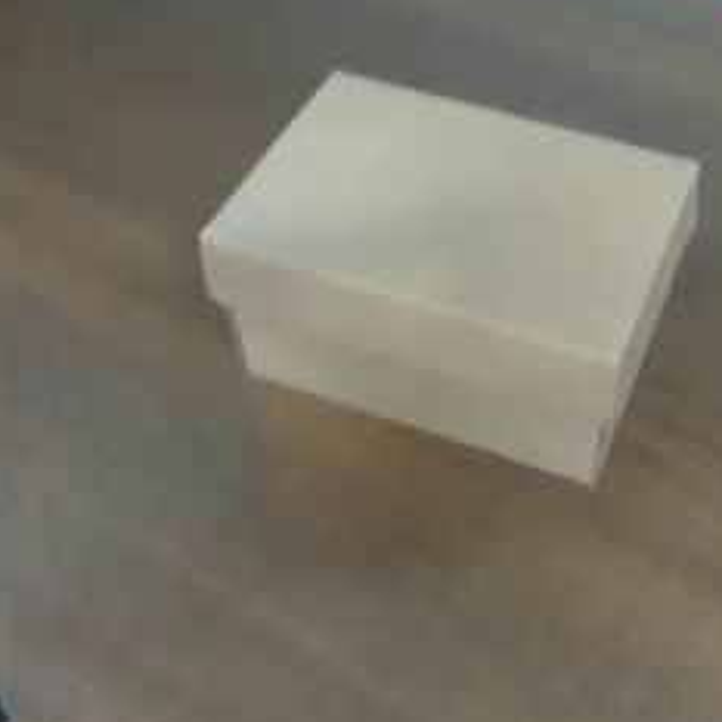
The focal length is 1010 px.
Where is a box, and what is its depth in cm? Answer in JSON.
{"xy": [441, 243], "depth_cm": 44.9}
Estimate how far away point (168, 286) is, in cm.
56.8
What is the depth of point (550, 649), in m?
0.440
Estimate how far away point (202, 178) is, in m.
0.625
